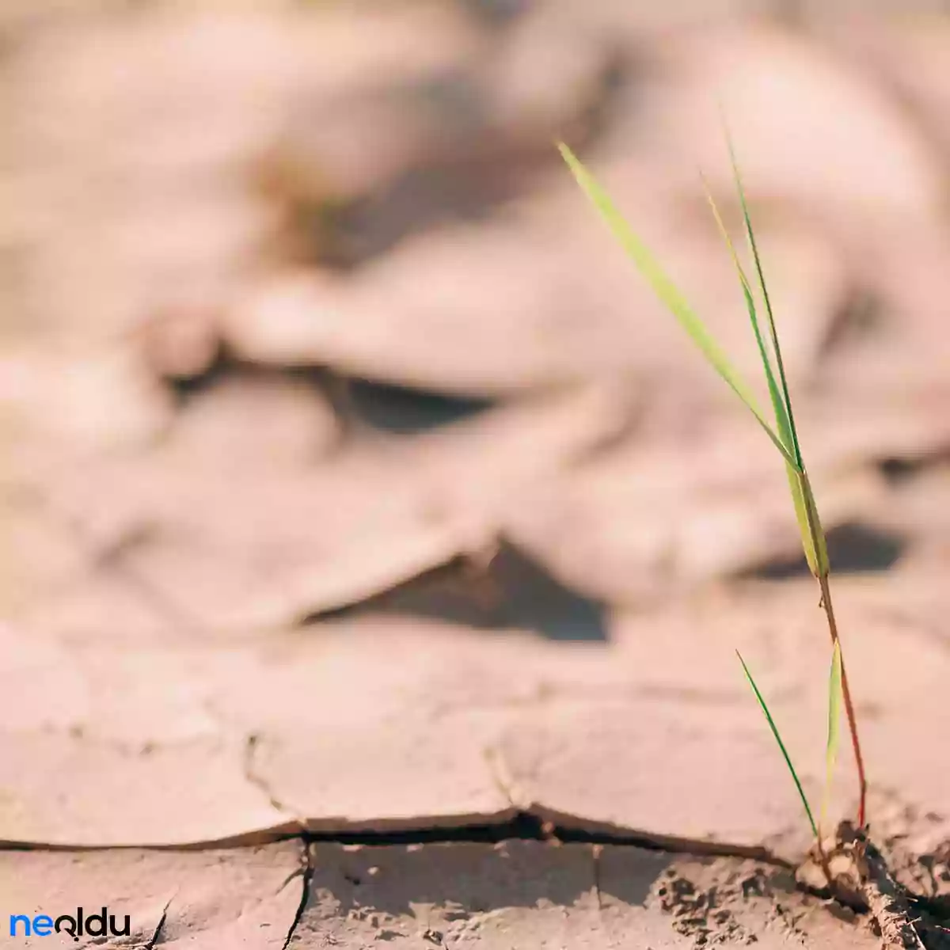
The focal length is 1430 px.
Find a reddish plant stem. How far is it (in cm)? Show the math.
Location: (846, 698)
Endpoints: (823, 575), (864, 826)
Span in the image = √((864 - 823)² + (826 - 575)²) = 254 px
Real span ≈ 4.1 cm
Depth = focal length × real span / span in the image = 1430 × 4.1 / 254 = 23.1 cm
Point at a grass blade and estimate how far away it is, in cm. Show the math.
Location: (779, 399)
Endpoints: (726, 133), (821, 574)
Span in the image = √((821 - 726)² + (574 - 133)²) = 451 px
Real span ≈ 6.9 cm
Depth = focal length × real span / span in the image = 1430 × 6.9 / 451 = 21.9 cm
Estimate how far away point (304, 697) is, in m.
0.281
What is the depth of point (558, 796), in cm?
26.0
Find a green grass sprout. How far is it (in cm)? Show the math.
Location: (742, 391)
Endpoints: (562, 144), (861, 823)
Span in the image = √((861 - 562)² + (823 - 144)²) = 742 px
Real span ≈ 11.1 cm
Depth = focal length × real span / span in the image = 1430 × 11.1 / 742 = 21.4 cm
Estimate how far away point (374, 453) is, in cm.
34.1
